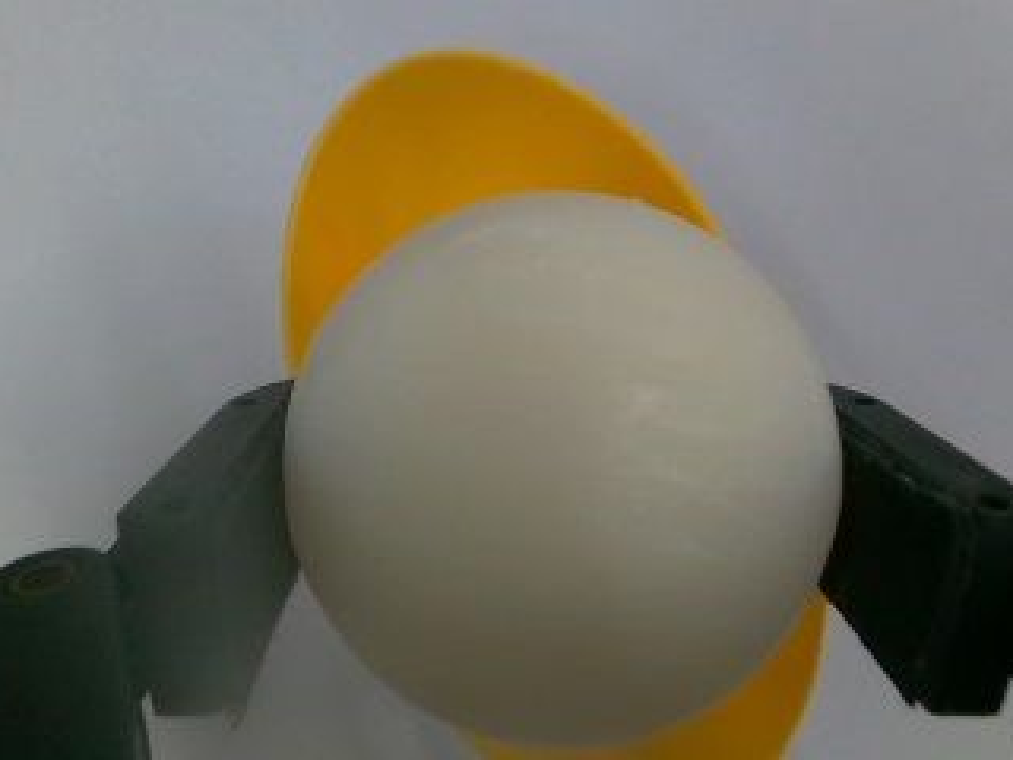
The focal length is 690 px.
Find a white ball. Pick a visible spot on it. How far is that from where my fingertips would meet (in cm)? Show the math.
Where the fingertips would meet: pixel (540, 419), depth: about 11.2 cm
White ball: pixel (565, 470), depth: about 6.8 cm
Forward = object depth - fingertip depth = 6.8 - 11.2 = -4.4 cm
Right of the fingertips: about -0.1 cm
Down from the fingertips: about 0.2 cm
Total distance = sqrt(forward^2 + right^2 + down^2) = sqrt((-4.4)^2 + (-0.1)^2 + 0.2^2) = 4.4 cm
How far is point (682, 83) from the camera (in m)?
0.175
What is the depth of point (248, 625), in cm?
7.3
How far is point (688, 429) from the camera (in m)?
0.069
